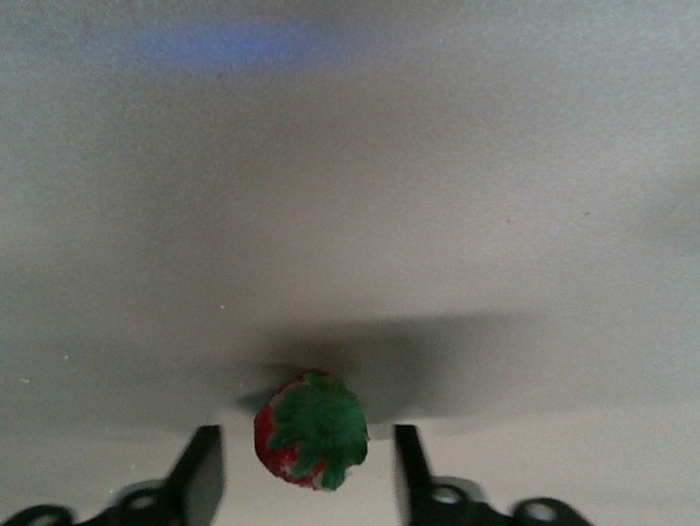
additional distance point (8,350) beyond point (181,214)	26 mm.
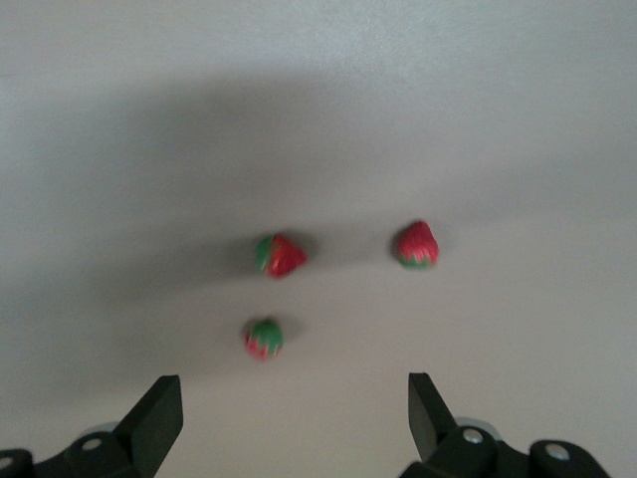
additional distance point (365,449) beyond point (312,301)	80 mm.
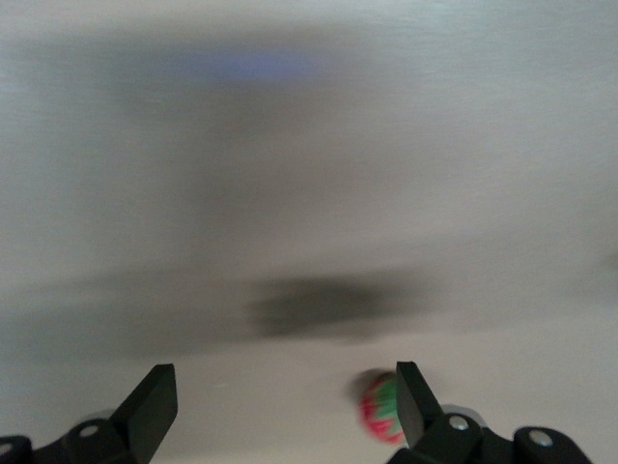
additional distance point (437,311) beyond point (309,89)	46 mm.
